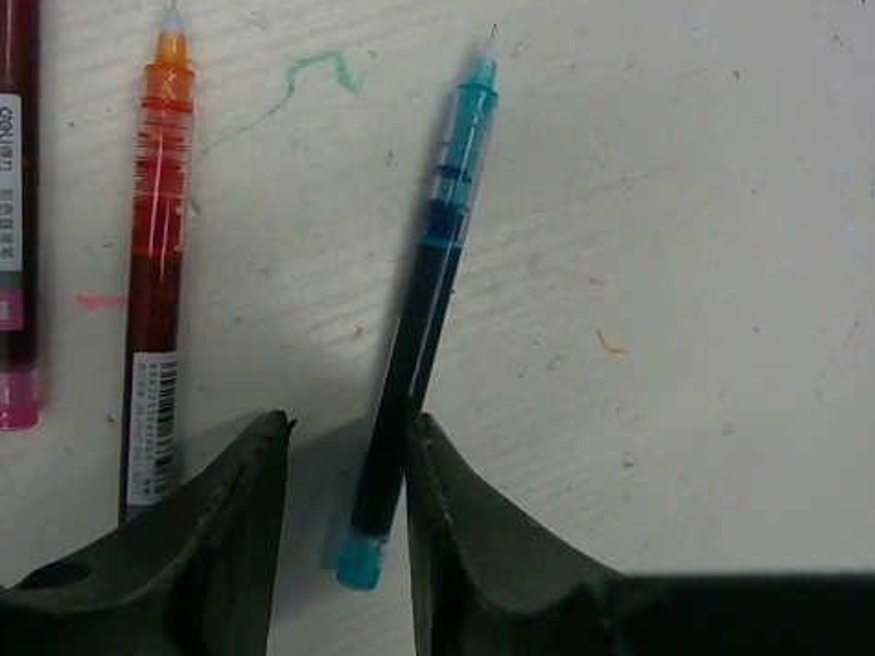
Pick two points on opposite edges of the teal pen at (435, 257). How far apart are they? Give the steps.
True size ≈ 12.3 cm
Edges: (351, 588), (491, 38)
Size in pixels = √((491 - 351)² + (588 - 38)²) = 568 px
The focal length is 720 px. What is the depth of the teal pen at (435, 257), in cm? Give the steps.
Distance from the camera = focal length · true size / size in pixels = 720 · 12.3 / 568 = 15.6 cm
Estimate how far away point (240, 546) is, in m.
0.097
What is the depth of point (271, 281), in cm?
14.7
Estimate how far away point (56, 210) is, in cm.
13.2
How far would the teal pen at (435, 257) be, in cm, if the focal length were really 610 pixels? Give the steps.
Distance from the camera = focal length · true size / size in pixels = 610 · 12.3 / 568 = 13.2 cm
